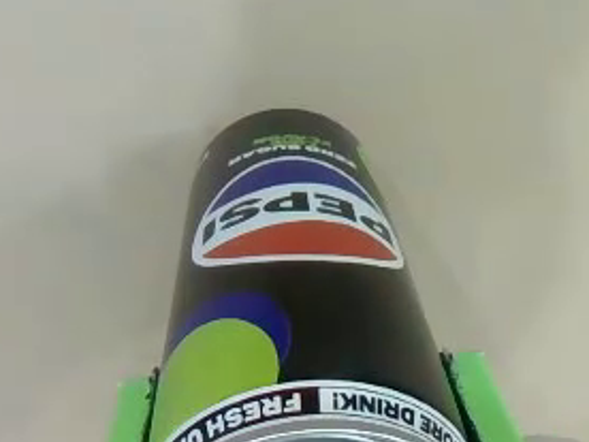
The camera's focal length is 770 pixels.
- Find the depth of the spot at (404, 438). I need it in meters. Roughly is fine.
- Roughly 0.11 m.
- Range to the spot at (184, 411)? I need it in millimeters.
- Roughly 113 mm.
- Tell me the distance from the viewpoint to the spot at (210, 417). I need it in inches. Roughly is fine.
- Roughly 4 in.
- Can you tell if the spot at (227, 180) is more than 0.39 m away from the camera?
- No.
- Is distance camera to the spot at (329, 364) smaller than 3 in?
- No.
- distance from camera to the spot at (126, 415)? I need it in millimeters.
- Roughly 130 mm.
